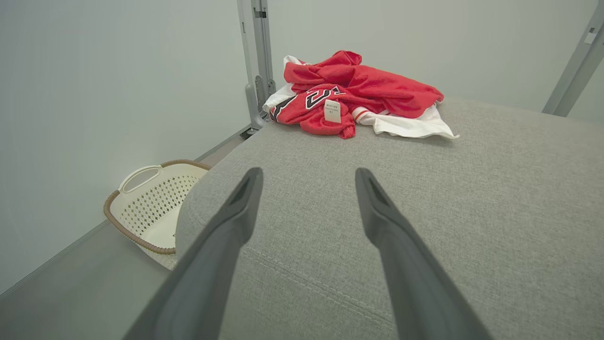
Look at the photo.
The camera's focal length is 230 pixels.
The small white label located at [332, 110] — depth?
Maybe 0.309m.
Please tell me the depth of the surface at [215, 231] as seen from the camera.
Looks like 0.076m.
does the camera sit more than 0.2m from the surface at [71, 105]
Yes.
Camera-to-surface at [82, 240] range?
Around 0.513m.
